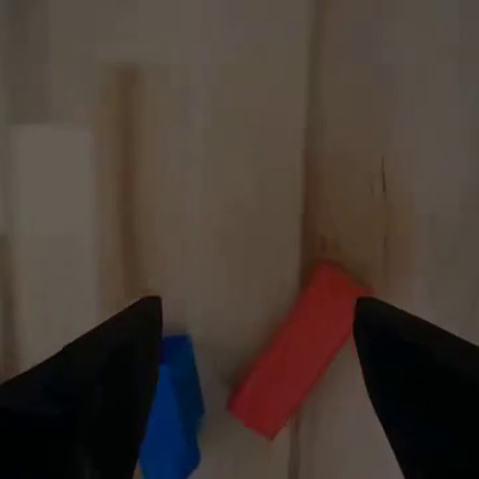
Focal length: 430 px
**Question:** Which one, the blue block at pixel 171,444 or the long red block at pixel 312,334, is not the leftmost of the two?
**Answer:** The long red block.

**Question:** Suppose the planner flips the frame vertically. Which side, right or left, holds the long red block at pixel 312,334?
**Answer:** Right.

